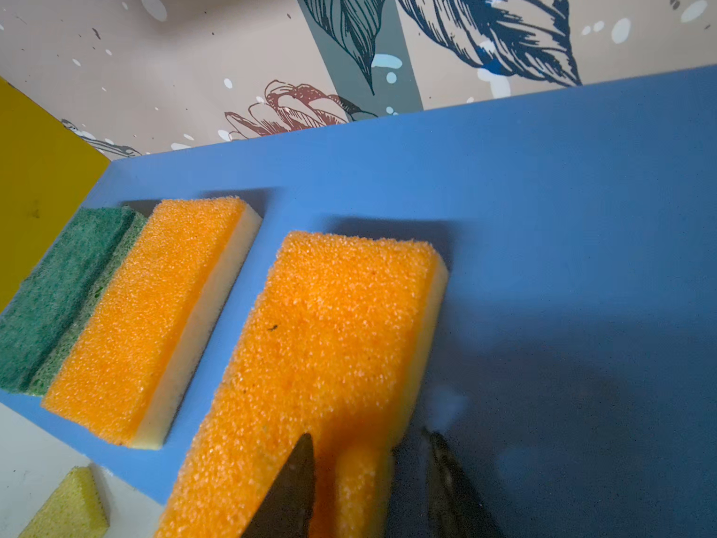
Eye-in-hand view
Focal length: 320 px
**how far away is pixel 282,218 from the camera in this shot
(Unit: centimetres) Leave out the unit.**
17.7

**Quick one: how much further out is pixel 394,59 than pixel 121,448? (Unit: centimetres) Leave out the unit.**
13.4

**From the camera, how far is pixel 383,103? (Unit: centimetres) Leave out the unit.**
32.9

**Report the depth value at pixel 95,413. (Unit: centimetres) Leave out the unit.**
14.5

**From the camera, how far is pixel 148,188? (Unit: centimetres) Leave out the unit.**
26.5

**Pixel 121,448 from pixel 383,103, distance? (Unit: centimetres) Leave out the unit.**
32.8

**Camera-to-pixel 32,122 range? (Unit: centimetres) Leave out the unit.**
27.2

